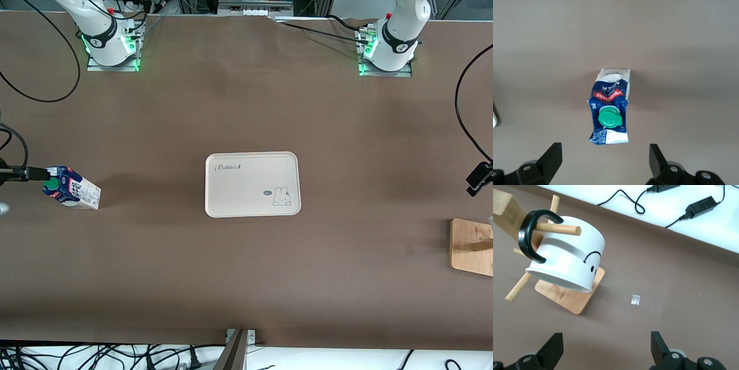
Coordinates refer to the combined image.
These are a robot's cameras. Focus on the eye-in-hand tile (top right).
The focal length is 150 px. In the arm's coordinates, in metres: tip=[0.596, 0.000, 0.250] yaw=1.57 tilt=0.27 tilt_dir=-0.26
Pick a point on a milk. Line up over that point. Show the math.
Milk: pixel (610, 112)
Going straight down, the gripper lands at: (611, 121)
Error right in the picture: about 0.000 m
Error up in the picture: about 0.016 m
Picture right, in the arm's axes = (cos(yaw), sin(yaw)) = (cos(1.57), sin(1.57)) = (0.001, 1.000)
Picture up, in the arm's axes = (-sin(yaw), cos(yaw)) = (-1.000, 0.001)
Move = error right * picture right + error up * picture up = 0.000 * (0.001, 1.000) + 0.016 * (-1.000, 0.001) = (-0.016, 0.000) m
Goal = tip + move = (0.596, 0.000) + (-0.016, 0.000) = (0.580, 0.000) m
Distance to move = sqrt((-0.016)^2 + 0.000^2) = 0.016 m
Lined up before the move (within 0.02 m)? 0.016 < 0.02, so yes
